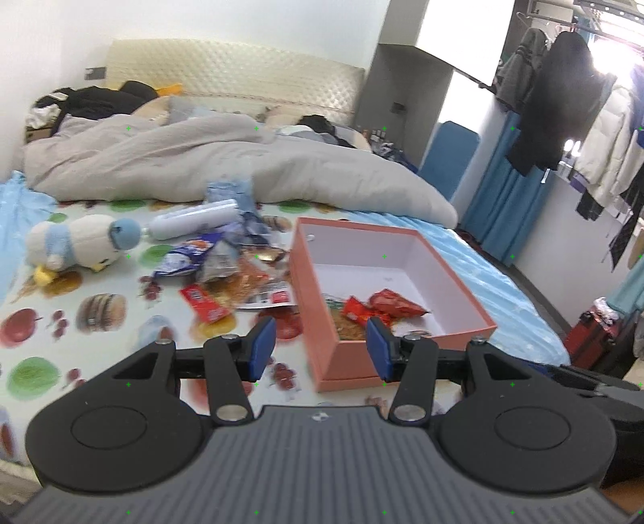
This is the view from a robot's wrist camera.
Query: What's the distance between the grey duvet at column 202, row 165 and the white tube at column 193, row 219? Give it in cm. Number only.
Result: 23.3
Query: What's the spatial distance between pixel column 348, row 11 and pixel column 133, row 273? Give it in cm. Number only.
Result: 220.2
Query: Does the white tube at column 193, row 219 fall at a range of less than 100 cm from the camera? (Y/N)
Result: Y.
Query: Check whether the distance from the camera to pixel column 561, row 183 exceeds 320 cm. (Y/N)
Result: N.
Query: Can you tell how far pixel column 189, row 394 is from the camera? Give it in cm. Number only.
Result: 36.0
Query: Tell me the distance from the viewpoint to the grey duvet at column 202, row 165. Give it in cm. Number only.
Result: 79.2
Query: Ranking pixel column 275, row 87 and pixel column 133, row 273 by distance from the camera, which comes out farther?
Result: pixel column 275, row 87
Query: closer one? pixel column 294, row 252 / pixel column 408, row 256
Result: pixel column 294, row 252
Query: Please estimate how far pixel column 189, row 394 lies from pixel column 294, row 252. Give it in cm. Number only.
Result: 36.1
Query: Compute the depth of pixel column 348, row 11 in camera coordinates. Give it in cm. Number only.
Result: 166.1
